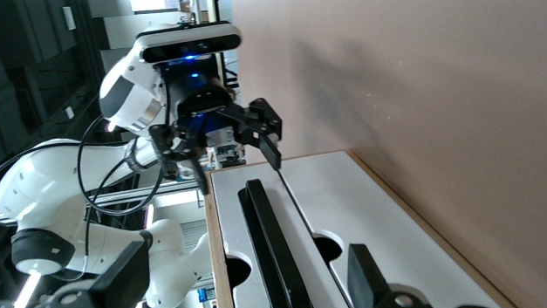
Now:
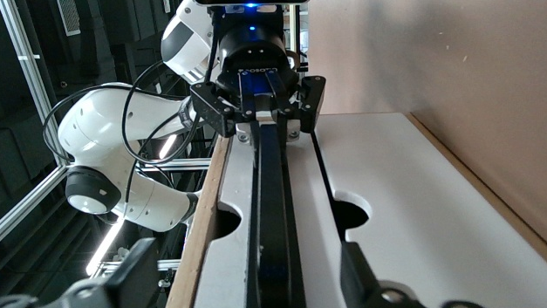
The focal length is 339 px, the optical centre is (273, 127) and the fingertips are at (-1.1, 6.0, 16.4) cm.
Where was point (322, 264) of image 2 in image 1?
[321, 293]
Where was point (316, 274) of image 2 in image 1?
[320, 300]
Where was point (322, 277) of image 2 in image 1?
[325, 304]
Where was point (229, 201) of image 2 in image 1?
[235, 250]
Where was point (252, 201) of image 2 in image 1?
[255, 248]
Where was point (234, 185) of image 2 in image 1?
[234, 235]
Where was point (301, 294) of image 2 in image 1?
out of view
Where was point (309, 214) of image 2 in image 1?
[301, 252]
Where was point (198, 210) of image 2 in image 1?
[213, 265]
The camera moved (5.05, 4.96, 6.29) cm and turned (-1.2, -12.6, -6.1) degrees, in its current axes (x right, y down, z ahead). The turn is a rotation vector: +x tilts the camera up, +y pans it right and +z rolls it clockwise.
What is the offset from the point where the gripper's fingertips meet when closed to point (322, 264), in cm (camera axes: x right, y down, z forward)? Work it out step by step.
Same point in image 1: (321, 293)
Lens distortion: small
Without the rotation = (321, 293) rotated by (1.2, 12.6, 6.1) degrees = (381, 301)
Parallax in x = 381 - 322 = 59 px
Pixels from centre = 381 - 273 = 108 px
Depth = (focal length * move right - pixels from centre * move ahead) / parallax = (339 * 5.05 - 108 * 6.29) / 59 = (1711.95 - 679.32) / 59 = 1032.63 / 59 = 17.5 cm
Right of the camera = (x - centre x) * depth / focal length = (322 - 273) * 17.5 / 339 = 2.5 cm
Down from the camera = (y - centre y) * depth / focal length = (264 - 127) * 17.5 / 339 = 7.1 cm
From the fingertips = (right, down, depth) - fingertips = (2.5, 7.1, 17.5) - (-1.1, 6.0, 16.4) = (3.6, 1.1, 1.1) cm
Would closing now pinch that exact spot? maybe
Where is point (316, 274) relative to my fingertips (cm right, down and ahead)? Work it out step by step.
Same point in image 1: (320, 300)
Lens distortion: small
Without the rotation = (320, 300) rotated by (1.2, 12.6, 6.1) degrees = (379, 308)
Parallax in x = 379 - 316 = 63 px
Pixels from centre = 379 - 273 = 106 px
Depth = (focal length * move right - pixels from centre * move ahead) / parallax = (339 * 5.05 - 106 * 6.29) / 63 = (1711.95 - 666.74) / 63 = 1045.21 / 63 = 16.6 cm
Right of the camera = (x - centre x) * depth / focal length = (316 - 273) * 16.6 / 339 = 2.1 cm
Down from the camera = (y - centre y) * depth / focal length = (274 - 127) * 16.6 / 339 = 7.2 cm
From the fingertips = (right, down, depth) - fingertips = (2.1, 7.2, 16.6) - (-1.1, 6.0, 16.4) = (3.2, 1.2, 0.2) cm
Would closing now pinch that exact spot? maybe
